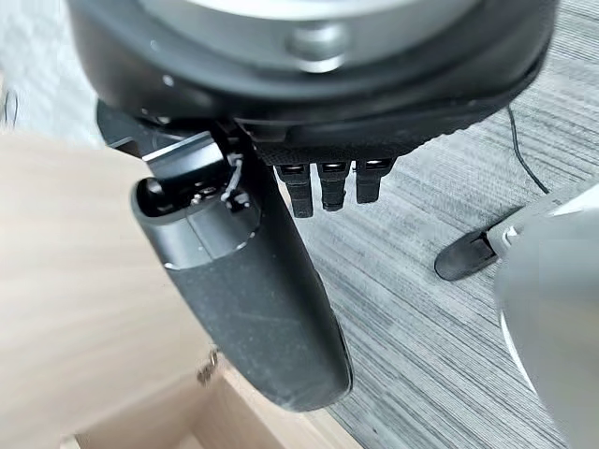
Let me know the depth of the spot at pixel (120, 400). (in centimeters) around 45.2 centimeters
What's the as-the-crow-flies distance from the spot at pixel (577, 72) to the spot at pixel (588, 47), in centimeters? around 4.4 centimeters
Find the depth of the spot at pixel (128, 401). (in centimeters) around 46.8 centimeters
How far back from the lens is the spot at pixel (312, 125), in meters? around 0.058 meters
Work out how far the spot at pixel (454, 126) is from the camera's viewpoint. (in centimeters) around 6.2 centimeters
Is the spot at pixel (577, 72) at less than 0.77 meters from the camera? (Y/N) Y
